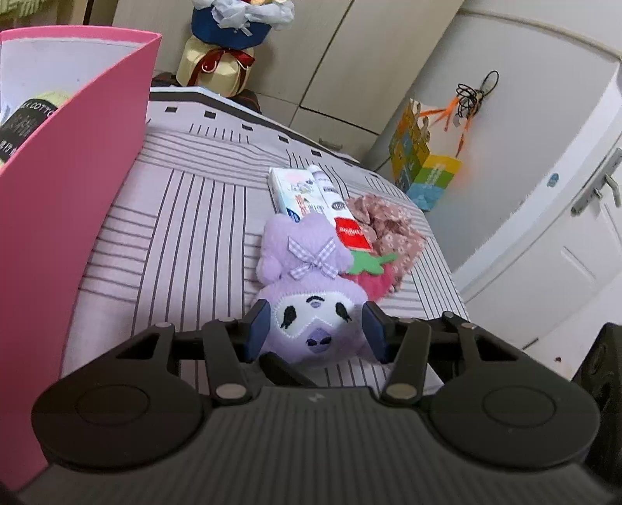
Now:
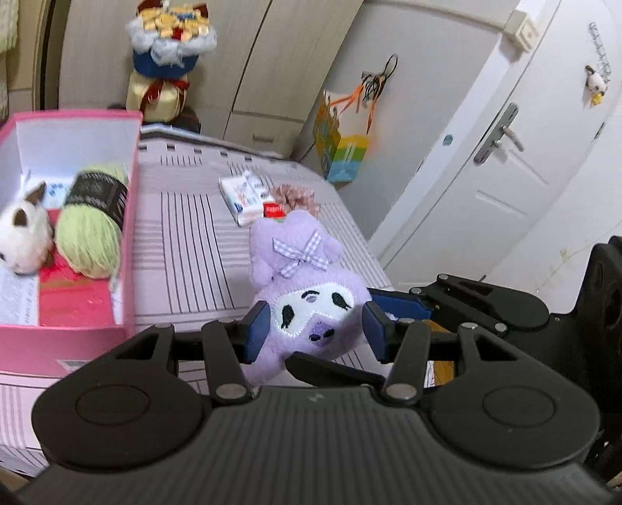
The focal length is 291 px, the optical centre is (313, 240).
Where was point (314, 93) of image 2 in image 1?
[395, 101]
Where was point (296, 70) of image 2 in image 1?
[379, 73]
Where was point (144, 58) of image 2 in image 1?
[204, 15]
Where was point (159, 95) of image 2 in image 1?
[216, 66]
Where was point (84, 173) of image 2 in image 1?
[30, 104]
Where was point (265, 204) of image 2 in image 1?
[339, 219]
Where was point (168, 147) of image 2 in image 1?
[207, 114]
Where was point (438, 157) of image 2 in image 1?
[539, 199]
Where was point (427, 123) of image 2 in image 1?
[532, 155]
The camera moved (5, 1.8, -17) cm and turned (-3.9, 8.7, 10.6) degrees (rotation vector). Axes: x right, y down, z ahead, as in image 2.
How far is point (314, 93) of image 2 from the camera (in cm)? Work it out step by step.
Same point in image 1: (395, 101)
Lens distortion: too large to triangulate
Depth ≈ 114.4 cm
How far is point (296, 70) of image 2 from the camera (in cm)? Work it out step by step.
Same point in image 1: (379, 73)
Lens distortion: too large to triangulate
Depth ≈ 102.7 cm
